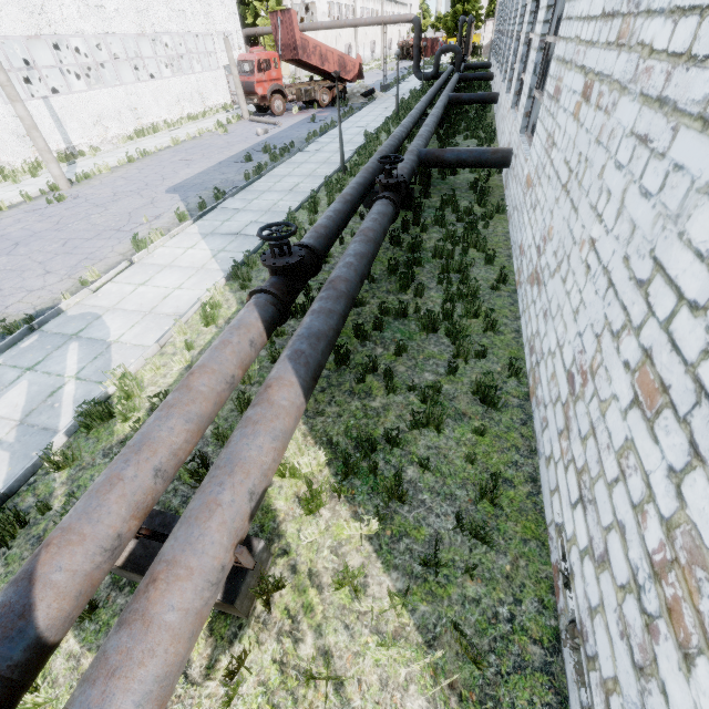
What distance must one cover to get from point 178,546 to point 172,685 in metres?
0.84

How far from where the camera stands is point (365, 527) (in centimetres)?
391

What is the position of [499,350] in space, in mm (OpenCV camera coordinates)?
(2503, -67, 6137)

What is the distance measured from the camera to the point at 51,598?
2.65 meters

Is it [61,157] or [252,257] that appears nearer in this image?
[252,257]

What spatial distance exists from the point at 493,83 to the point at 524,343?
109ft

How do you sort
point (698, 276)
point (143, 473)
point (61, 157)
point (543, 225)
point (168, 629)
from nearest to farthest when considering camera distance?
point (698, 276) → point (168, 629) → point (143, 473) → point (543, 225) → point (61, 157)

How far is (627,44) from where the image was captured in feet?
11.6

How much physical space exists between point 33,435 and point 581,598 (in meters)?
7.18

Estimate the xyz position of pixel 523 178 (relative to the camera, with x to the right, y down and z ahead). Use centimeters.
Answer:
(407, -423, 855)

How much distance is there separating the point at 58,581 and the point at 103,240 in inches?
435

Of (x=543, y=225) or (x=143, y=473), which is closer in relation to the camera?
(x=143, y=473)

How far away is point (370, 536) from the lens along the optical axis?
13.1 ft

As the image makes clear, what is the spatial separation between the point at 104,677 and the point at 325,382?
4.06 m

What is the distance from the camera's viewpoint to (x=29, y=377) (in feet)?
20.8

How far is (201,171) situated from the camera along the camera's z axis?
1630 centimetres

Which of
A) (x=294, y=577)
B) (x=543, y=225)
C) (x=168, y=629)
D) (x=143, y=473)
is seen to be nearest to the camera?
(x=168, y=629)

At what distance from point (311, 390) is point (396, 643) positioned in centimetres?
260

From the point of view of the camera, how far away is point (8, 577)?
3887 millimetres

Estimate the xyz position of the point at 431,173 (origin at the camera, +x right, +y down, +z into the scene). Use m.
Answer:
(2.87, -6.75, 13.22)

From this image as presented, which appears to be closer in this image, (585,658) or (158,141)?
(585,658)

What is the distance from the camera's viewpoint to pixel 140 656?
231 cm

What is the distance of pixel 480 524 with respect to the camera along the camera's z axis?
4012mm
